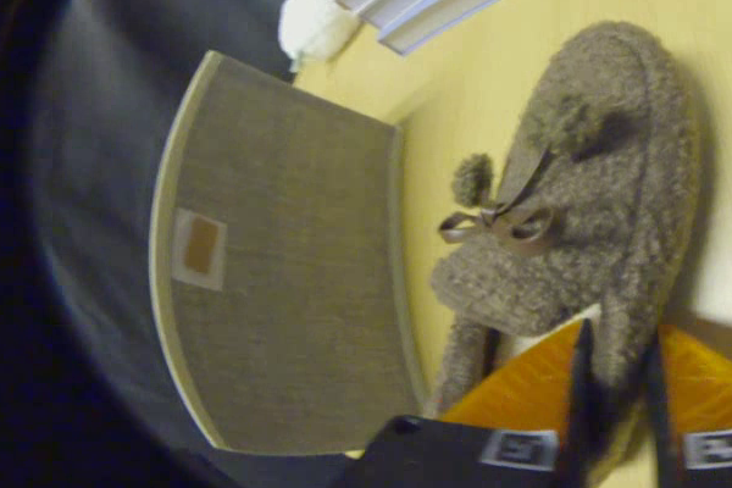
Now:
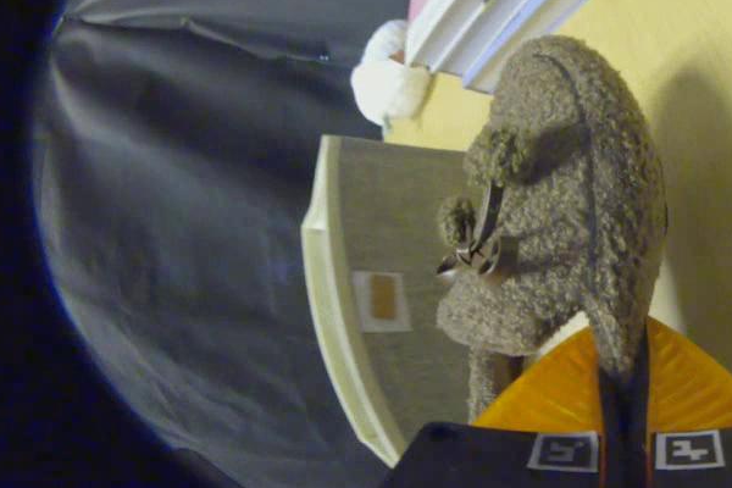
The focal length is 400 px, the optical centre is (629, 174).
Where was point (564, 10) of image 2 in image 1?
out of view
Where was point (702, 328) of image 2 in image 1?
hidden
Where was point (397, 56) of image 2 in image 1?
out of view
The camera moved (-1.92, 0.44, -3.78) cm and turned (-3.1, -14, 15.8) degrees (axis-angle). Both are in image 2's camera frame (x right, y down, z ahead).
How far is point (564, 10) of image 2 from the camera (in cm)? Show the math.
Match in image 1: out of view, so can't triangulate
Estimated depth: about 32.7 cm
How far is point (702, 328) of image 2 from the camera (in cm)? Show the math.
Match in image 1: hidden, so can't triangulate
Estimated depth: about 21.4 cm
